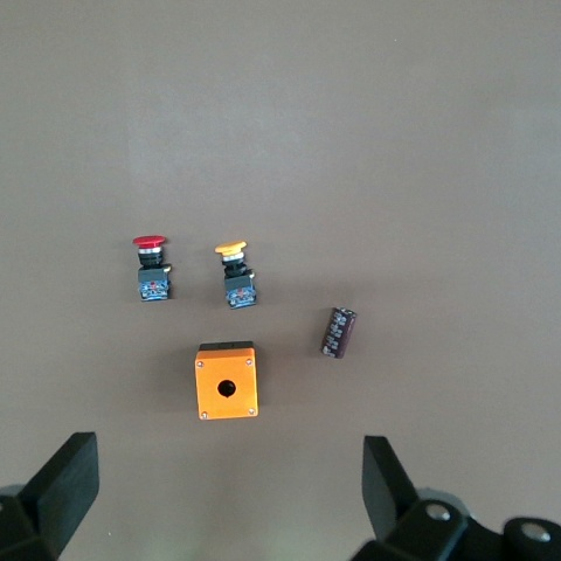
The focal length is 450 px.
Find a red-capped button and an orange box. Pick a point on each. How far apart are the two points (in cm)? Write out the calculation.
Red-capped button: pixel (146, 242), depth ≈ 54.4 cm
Orange box: pixel (223, 365), depth ≈ 54.1 cm
Difference in the image plane ≈ 17.4 cm
Depth difference = 54.4 - 54.1 = 0.3 cm
Distance = √(difference in the image plane² + depth difference²) = √(17.4² + 0.3²) = 17.4 cm
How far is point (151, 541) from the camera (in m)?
0.651
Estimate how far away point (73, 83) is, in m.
0.532
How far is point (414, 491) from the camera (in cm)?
11.5
